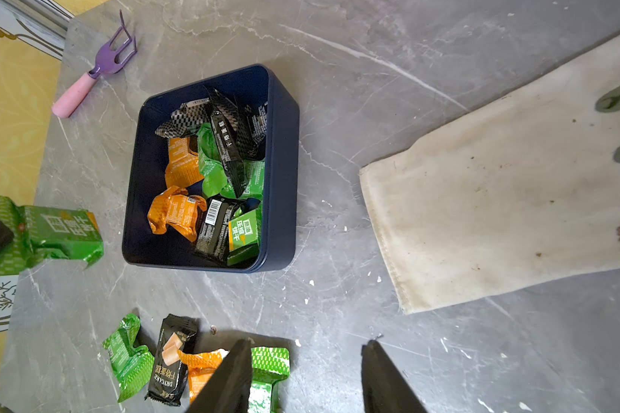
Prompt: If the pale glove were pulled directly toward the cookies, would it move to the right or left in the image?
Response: left

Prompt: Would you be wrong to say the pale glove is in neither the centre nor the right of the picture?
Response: yes

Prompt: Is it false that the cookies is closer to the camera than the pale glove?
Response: yes

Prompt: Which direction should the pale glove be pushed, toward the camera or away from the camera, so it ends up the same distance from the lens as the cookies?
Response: away from the camera

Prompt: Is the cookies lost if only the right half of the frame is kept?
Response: yes

